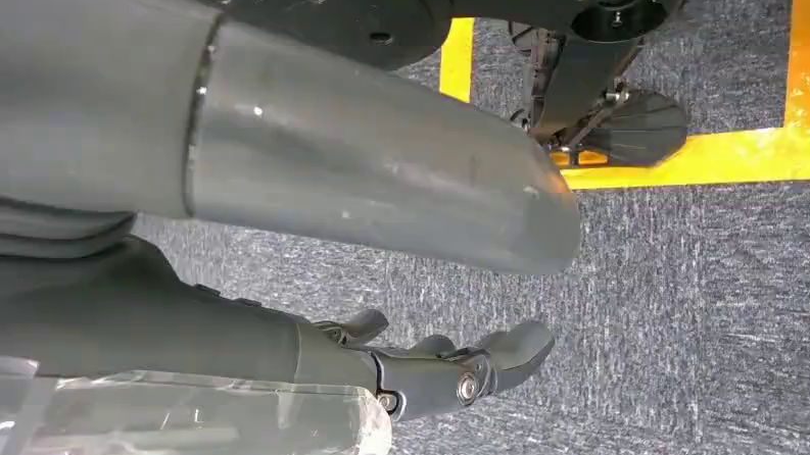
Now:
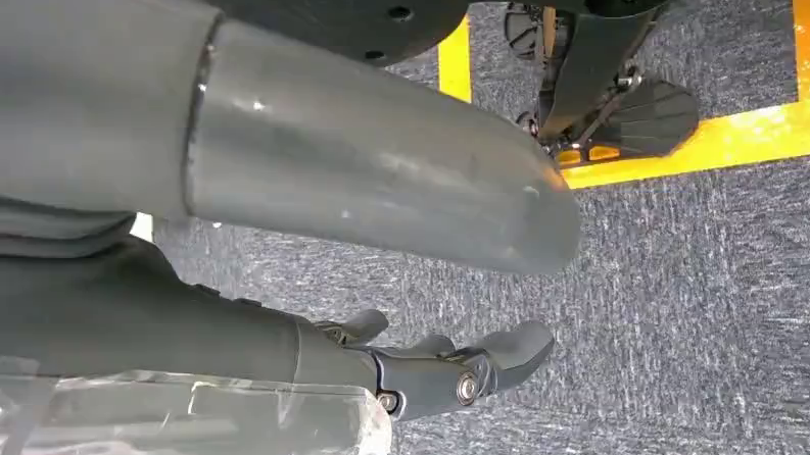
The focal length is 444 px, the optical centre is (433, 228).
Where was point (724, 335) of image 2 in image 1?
[687, 345]
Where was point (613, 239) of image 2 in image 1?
[593, 243]
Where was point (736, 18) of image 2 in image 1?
[735, 38]
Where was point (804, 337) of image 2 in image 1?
[760, 353]
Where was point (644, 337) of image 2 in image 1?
[612, 339]
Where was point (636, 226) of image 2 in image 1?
[616, 233]
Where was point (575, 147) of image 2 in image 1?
[564, 150]
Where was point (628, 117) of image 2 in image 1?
[619, 125]
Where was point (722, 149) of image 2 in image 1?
[706, 166]
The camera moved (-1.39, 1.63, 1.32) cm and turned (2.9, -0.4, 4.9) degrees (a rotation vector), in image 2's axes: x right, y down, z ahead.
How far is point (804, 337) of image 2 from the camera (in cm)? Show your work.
Same point in image 1: (760, 353)
Lens distortion: small
With the camera's turn undone = (760, 353) rotated by (-2.9, 0.4, -4.9) degrees = (780, 349)
Shift in x = 780 - 804 = -24 px
Pixels from centre = 780 - 433 = 347 px
Depth = (focal length * move right - pixels from centre * move ahead) / shift = (444 * (-1.39) - 347 * 1.32) / (-24) = (-617.16 - 458.04) / (-24) = -1075.2 / (-24) = 44.8 cm
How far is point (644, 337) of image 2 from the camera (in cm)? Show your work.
Same point in image 1: (612, 339)
Lens distortion: small
With the camera's turn undone = (612, 339) rotated by (-2.9, 0.4, -4.9) degrees = (628, 347)
Shift in x = 628 - 644 = -16 px
Pixels from centre = 628 - 433 = 195 px
Depth = (focal length * move right - pixels from centre * move ahead) / shift = (444 * (-1.39) - 195 * 1.32) / (-16) = (-617.16 - 257.4) / (-16) = -874.56 / (-16) = 54.7 cm
